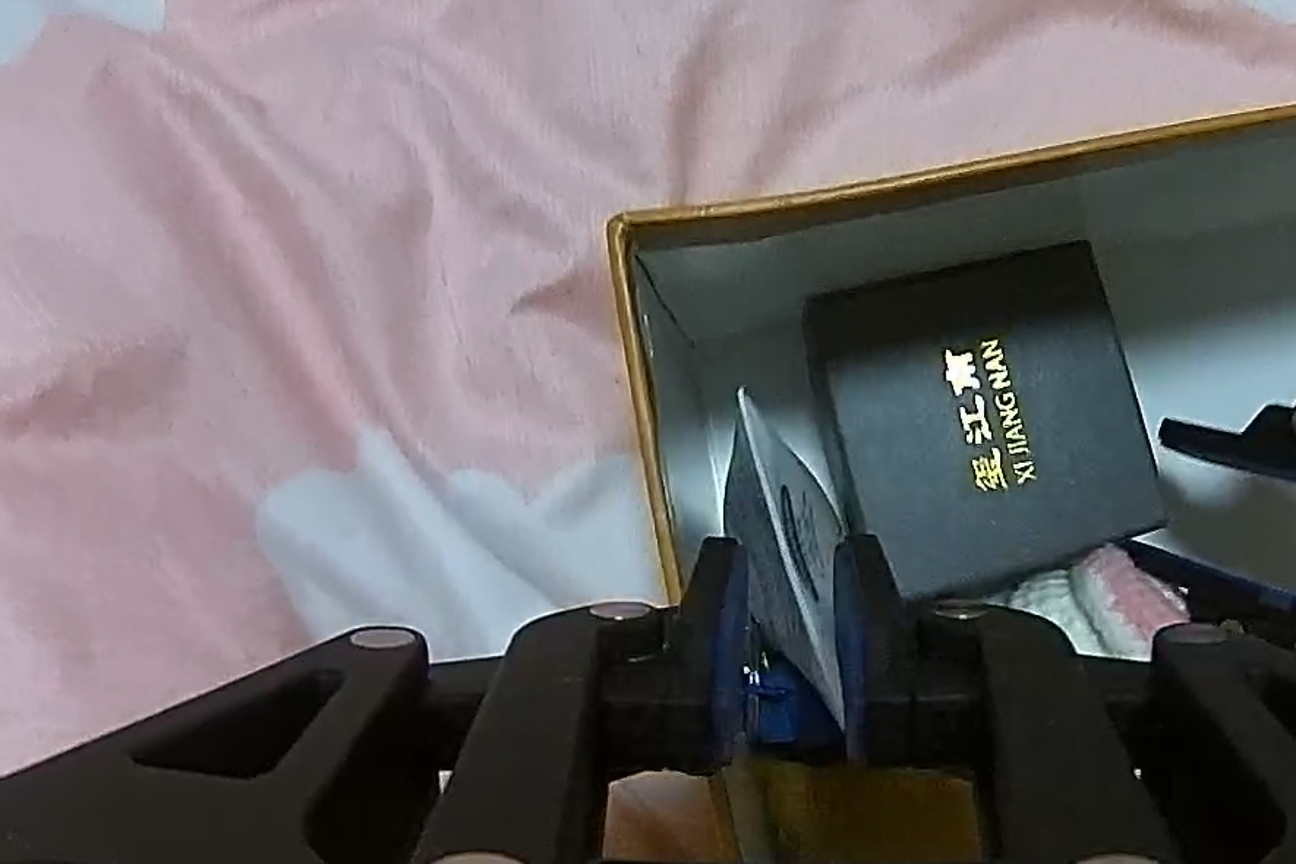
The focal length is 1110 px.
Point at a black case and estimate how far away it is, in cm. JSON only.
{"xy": [986, 419], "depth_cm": 24.5}
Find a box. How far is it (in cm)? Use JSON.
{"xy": [1223, 135], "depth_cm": 19.1}
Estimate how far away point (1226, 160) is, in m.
0.210
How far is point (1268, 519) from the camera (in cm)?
27.2
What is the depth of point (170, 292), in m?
0.225
